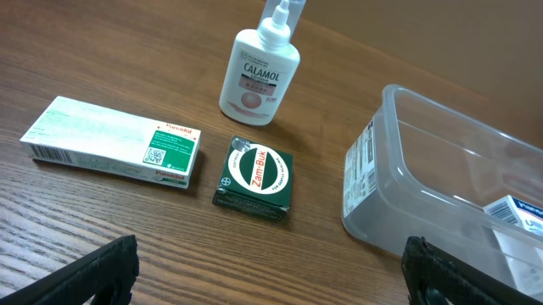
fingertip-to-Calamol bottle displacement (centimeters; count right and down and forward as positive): [-1, -4, 18]
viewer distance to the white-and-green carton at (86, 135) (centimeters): 21
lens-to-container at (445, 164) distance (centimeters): 32
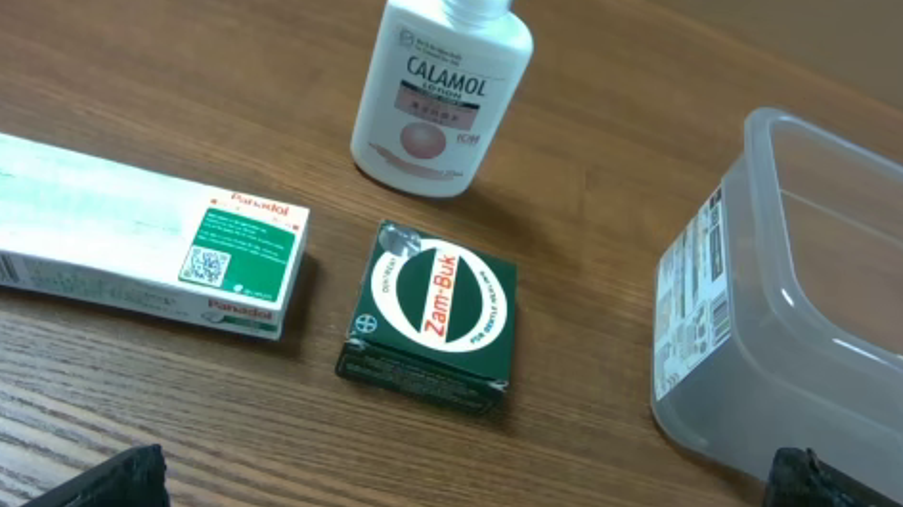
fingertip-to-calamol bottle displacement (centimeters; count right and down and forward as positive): [-1, -4, 18]
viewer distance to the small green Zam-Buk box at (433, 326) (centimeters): 23
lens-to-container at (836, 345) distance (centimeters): 18
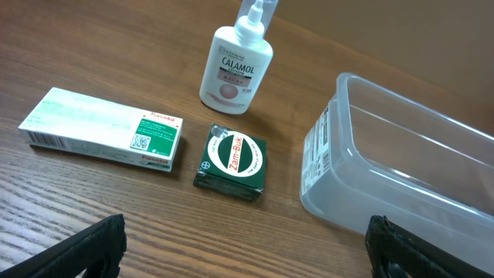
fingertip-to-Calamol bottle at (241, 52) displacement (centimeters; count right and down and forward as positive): [-1, -4, 18]
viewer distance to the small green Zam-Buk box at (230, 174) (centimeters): 23
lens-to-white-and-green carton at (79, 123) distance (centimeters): 21
